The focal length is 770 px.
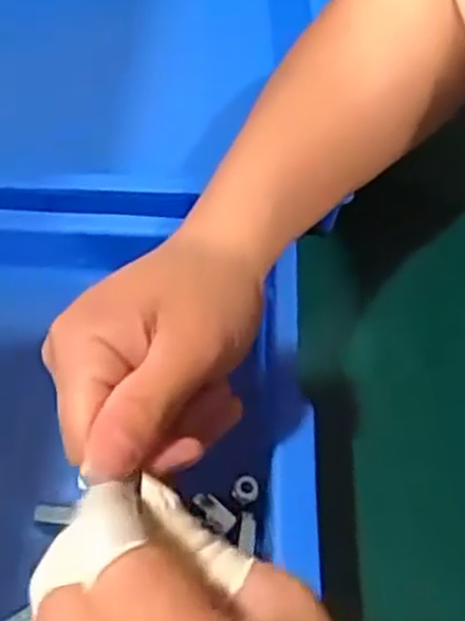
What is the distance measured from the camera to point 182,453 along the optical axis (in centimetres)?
29.3

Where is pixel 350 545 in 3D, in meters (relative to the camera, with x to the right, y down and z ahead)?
(0.052, 0.104, 0.366)

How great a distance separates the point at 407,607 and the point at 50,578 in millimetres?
202

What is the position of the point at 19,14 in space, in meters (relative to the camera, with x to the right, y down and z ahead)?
(-0.183, -0.254, 0.626)

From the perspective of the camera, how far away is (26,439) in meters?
0.379

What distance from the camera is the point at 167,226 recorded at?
405 mm

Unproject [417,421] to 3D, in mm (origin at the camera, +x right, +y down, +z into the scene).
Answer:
(96, 56, 417)

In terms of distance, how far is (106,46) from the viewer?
67.1 cm

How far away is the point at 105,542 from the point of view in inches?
8.73

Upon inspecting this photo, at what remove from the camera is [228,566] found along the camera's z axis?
0.261 m

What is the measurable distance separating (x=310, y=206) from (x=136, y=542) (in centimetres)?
20.2

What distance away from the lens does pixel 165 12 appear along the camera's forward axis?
64.2 cm

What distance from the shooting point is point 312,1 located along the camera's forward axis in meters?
0.623

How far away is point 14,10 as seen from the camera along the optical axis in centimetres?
62.2

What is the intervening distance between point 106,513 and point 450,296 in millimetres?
269

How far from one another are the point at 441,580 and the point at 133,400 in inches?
7.53
